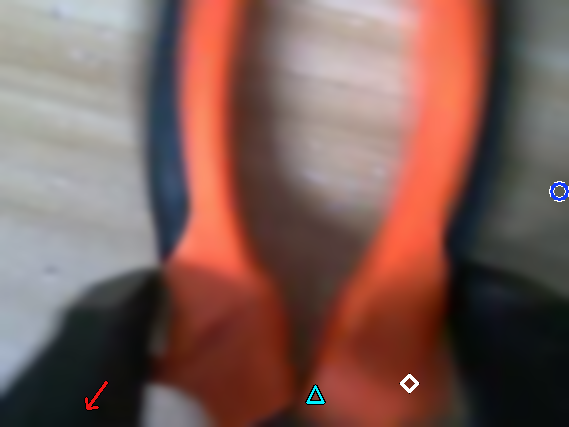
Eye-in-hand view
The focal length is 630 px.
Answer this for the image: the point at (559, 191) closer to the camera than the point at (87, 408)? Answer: no
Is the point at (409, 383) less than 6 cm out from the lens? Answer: no
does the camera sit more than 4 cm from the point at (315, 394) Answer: yes
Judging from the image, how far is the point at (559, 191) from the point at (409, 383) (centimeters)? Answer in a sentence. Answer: The real-world distance between the point at (559, 191) and the point at (409, 383) is approximately 4.4 cm.
